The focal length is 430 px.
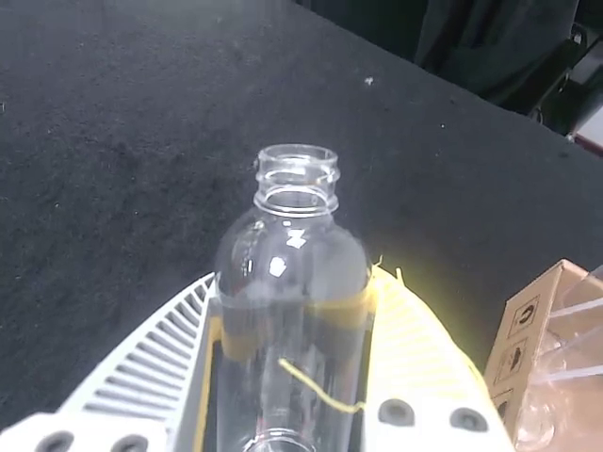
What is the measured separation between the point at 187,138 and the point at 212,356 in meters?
0.23

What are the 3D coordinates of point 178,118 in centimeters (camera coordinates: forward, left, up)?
(32.8, 8.6, 7.9)

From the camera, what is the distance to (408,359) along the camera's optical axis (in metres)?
0.09

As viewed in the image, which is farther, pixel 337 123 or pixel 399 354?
pixel 337 123

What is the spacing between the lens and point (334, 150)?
33.8 centimetres

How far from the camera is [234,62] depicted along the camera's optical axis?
0.38 m

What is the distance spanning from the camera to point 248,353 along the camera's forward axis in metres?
0.11

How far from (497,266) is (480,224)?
3.6cm

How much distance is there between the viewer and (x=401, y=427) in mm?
74

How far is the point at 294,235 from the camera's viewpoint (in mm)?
109

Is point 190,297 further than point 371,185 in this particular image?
No

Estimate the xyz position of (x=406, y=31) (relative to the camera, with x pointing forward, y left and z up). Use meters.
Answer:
(0.573, -0.154, 0.253)

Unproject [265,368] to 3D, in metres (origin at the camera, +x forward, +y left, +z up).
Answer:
(0.107, 0.006, -0.037)

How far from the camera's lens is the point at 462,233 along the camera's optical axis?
0.31m

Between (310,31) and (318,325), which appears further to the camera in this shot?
(310,31)

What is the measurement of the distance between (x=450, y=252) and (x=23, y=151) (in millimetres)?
296

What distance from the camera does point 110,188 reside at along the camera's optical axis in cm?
27.8

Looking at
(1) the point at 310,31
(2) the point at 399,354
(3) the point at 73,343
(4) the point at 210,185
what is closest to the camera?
(2) the point at 399,354

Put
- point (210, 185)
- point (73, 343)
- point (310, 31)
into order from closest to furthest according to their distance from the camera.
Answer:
point (73, 343) < point (210, 185) < point (310, 31)

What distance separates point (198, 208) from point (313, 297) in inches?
7.57

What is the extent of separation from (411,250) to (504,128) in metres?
0.18

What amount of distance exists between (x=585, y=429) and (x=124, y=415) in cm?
26.4

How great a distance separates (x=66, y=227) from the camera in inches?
10.08
